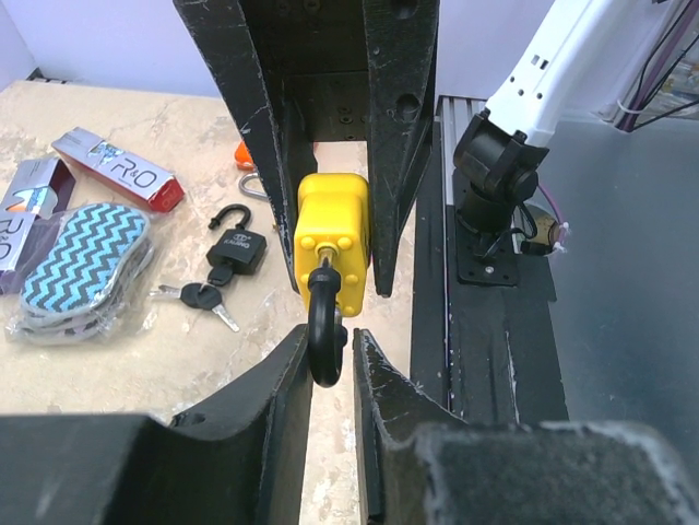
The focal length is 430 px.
end effector to the blue chevron pouch at (x=101, y=237) axial ... 24.3 centimetres.
forward distance from fingertips along the gripper's axis to the black padlock at (x=236, y=254) ... 25.0 centimetres.
